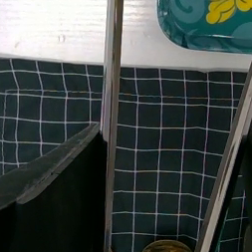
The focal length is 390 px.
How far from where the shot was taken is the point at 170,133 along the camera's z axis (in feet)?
0.891

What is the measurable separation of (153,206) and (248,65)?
12.3 cm

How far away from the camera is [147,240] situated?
0.301 metres

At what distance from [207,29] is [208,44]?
0.012 meters

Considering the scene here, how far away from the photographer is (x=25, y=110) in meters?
0.278

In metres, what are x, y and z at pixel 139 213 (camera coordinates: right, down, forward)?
(0.011, 0.064, 0.295)

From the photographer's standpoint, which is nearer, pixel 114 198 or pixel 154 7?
pixel 154 7

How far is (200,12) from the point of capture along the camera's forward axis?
24.2 cm

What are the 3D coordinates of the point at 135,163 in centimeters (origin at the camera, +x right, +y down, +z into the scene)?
(0.8, 2.6, 28.2)

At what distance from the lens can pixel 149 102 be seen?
265 millimetres

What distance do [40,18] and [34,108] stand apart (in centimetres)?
6.0

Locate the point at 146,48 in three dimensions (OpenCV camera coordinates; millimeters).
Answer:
(14, -51, 255)

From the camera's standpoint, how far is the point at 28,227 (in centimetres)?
8.4

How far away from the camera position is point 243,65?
252 mm

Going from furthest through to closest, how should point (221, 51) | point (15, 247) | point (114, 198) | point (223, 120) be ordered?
point (114, 198) → point (223, 120) → point (221, 51) → point (15, 247)

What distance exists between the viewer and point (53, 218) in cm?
9.7

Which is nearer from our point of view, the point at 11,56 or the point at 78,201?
the point at 78,201

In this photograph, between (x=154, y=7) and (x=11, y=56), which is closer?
(x=154, y=7)

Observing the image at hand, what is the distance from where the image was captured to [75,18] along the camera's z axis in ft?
0.837

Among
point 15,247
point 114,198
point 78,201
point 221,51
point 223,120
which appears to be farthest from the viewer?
point 114,198

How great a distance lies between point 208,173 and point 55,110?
115 millimetres

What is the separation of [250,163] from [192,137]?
0.147m
